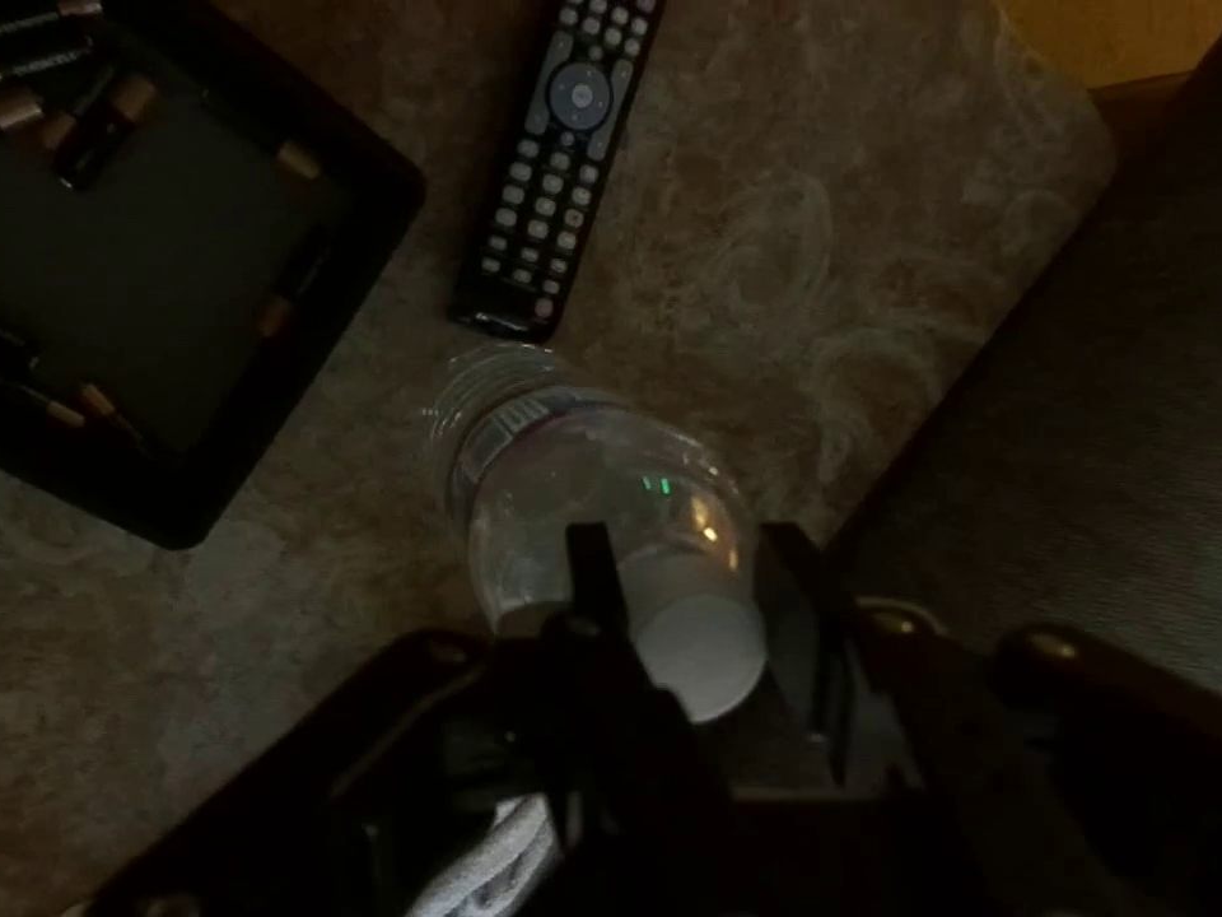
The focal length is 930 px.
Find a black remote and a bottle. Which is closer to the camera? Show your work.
Black remote: pixel (528, 240), depth ≈ 38.1 cm
Bottle: pixel (550, 460), depth ≈ 19.9 cm
Comparison: 19.9 < 38.1
Closer to the camera: bottle
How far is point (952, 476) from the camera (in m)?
0.461
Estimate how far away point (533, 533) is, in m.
0.190
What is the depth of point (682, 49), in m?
0.408
